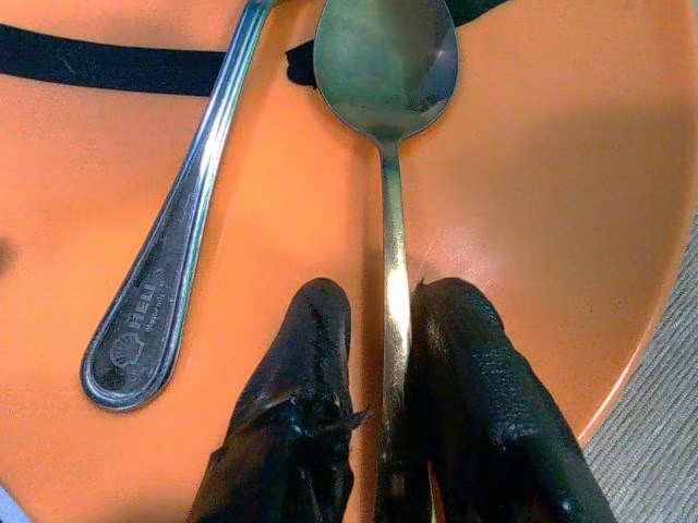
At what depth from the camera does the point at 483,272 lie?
0.108 m

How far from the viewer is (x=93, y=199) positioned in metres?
0.117

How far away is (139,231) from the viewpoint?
0.114 m

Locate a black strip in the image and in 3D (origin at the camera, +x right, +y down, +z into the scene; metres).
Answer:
(110, 65), at (-0.070, -0.056, 0.128)

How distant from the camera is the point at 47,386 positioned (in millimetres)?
103

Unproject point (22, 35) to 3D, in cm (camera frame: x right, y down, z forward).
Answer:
(-9.8, -6.6, 13.1)

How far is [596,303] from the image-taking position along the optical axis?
0.103m

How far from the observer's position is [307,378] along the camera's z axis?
2.55 inches

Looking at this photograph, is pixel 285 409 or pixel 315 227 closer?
pixel 285 409

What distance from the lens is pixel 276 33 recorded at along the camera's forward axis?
5.04 inches

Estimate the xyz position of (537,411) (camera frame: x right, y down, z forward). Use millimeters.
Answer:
(25, 21, 60)

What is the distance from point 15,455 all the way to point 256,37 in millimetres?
119

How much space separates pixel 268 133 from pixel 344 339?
2.65 inches

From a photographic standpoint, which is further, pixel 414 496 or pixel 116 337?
pixel 116 337

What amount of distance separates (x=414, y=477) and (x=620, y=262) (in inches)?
2.80

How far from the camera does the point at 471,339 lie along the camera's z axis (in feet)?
0.232

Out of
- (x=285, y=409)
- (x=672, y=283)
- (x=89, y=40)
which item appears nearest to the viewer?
(x=285, y=409)

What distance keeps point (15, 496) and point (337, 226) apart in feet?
0.304
